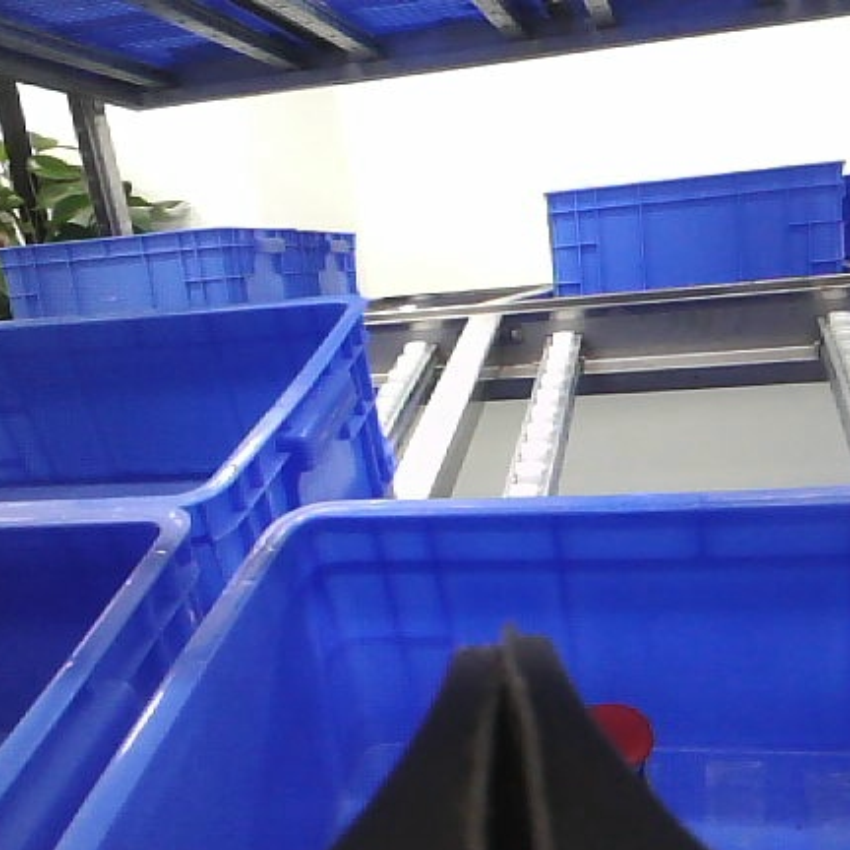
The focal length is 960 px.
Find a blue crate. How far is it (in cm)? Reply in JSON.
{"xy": [758, 225], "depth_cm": 134.7}
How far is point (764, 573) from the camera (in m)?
0.453
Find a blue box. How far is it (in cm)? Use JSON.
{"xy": [185, 270], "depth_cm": 154.7}
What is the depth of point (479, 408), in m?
1.004
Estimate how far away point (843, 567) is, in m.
0.445
